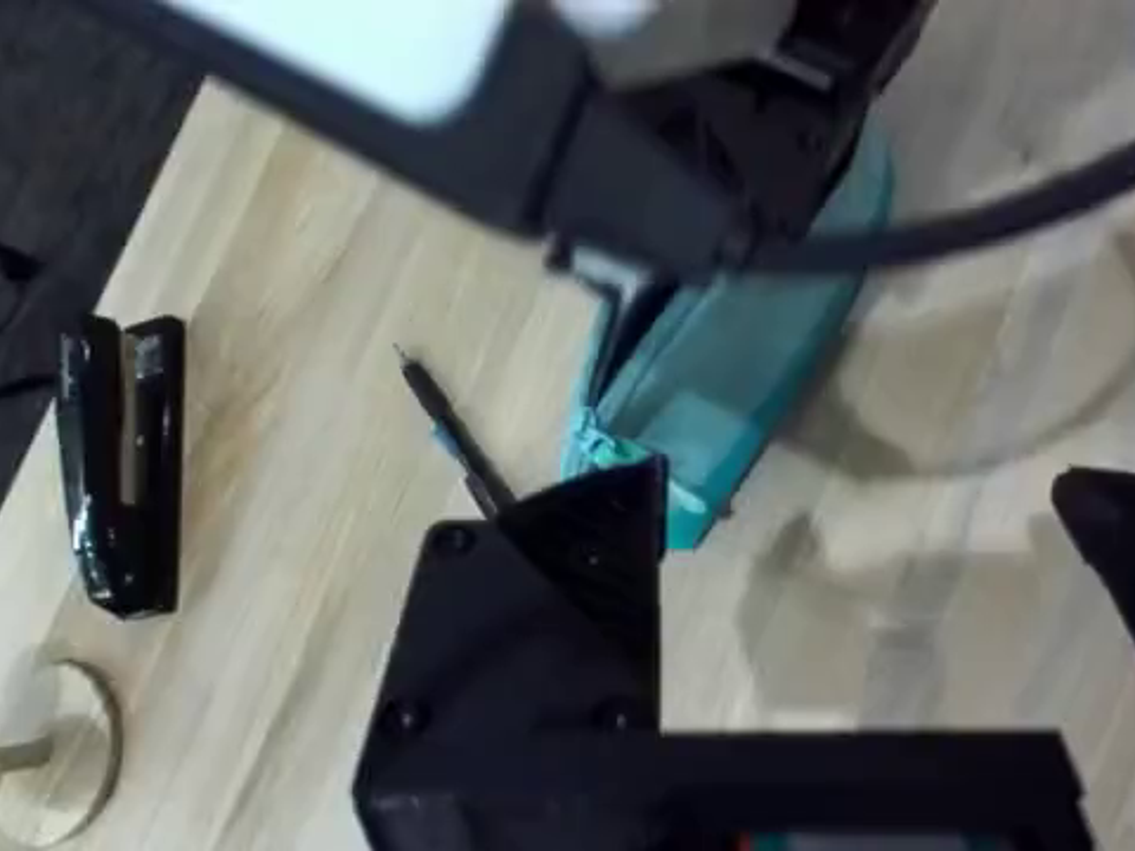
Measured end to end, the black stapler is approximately 0.167 metres.
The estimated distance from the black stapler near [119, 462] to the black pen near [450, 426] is 0.205 metres.
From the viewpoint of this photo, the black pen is 0.463 metres away.
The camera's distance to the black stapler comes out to 0.499 metres.
